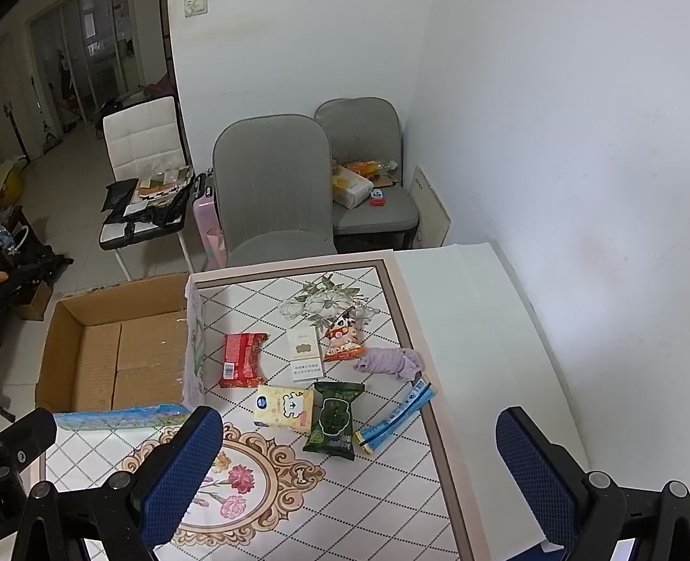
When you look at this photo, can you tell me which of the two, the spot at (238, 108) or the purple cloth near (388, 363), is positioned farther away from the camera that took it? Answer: The spot at (238, 108).
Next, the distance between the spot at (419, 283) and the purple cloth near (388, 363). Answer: 23.8cm.
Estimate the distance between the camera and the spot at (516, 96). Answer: 65.1cm.
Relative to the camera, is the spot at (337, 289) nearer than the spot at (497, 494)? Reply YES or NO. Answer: NO.
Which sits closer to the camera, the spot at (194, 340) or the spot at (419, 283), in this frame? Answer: The spot at (194, 340).
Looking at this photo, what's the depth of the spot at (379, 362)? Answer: 56.6cm.
